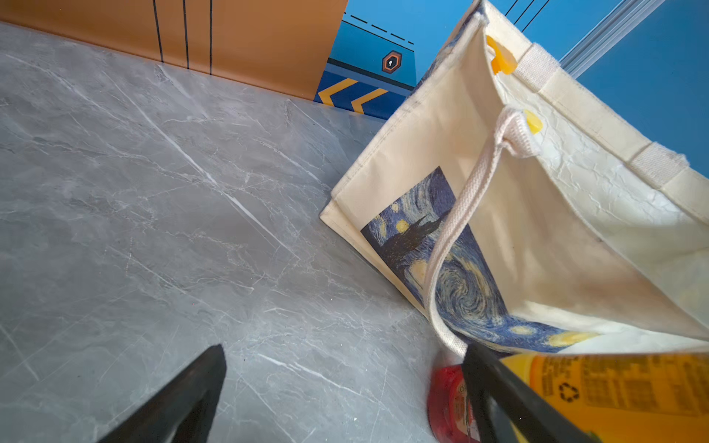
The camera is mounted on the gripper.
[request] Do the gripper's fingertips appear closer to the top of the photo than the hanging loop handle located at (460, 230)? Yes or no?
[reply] No.
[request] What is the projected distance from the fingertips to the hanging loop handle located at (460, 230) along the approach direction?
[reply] Around 4 in forward.
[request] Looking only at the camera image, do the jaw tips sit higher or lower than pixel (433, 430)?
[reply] The jaw tips are higher in the camera image.
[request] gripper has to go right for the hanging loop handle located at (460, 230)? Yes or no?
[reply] Yes.
